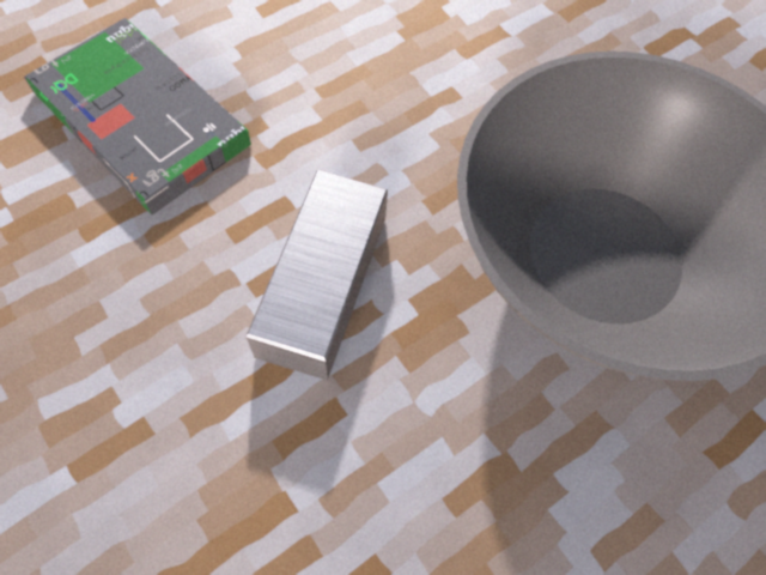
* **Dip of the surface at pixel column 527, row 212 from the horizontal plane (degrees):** 44
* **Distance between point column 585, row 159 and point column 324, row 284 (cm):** 12.2
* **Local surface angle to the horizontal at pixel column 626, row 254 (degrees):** 0
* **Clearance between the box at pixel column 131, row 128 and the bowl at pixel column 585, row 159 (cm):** 9.8
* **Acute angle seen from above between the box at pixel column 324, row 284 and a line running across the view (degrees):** 73
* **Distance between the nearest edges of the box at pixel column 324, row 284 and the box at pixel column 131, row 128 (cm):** 4.1
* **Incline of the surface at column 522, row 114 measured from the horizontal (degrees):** 58
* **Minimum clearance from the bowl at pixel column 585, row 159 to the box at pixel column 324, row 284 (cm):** 3.2
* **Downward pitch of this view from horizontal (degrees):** 65
